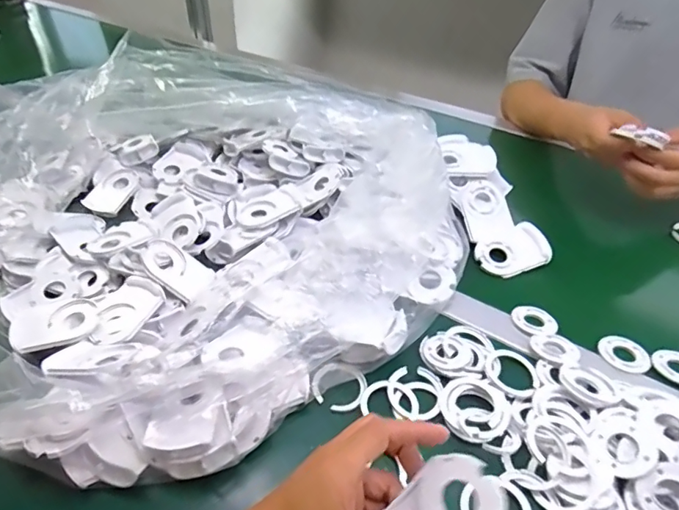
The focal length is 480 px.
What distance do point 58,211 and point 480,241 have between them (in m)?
0.56

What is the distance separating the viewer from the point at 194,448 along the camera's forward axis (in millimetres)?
373

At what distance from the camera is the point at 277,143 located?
0.71m

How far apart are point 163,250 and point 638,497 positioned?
489mm

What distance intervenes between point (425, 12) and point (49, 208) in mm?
1601

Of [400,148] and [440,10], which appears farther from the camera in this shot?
[440,10]

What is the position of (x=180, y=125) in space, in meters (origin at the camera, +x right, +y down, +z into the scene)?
(-0.251, -0.204, 0.735)

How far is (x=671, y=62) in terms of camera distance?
0.76 metres

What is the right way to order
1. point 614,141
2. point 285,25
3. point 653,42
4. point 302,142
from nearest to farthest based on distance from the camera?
point 614,141 < point 302,142 < point 653,42 < point 285,25

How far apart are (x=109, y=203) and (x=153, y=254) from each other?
18.1 cm

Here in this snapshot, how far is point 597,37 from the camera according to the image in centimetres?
80.3

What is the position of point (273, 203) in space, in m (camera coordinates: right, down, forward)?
(-0.087, -0.065, 0.612)

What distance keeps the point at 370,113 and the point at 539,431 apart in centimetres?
45.2

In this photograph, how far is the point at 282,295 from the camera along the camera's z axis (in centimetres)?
48.9

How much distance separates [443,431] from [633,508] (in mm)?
172

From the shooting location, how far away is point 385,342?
46.5 centimetres

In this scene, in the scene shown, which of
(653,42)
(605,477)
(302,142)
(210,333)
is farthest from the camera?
(653,42)

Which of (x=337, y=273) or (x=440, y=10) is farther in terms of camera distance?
(x=440, y=10)

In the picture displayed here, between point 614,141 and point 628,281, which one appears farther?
point 628,281

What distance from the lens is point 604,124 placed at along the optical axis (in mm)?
621

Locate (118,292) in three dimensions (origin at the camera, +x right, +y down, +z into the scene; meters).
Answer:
(-0.248, 0.043, 0.517)

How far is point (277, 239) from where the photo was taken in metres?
0.58

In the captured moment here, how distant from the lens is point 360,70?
6.214 ft
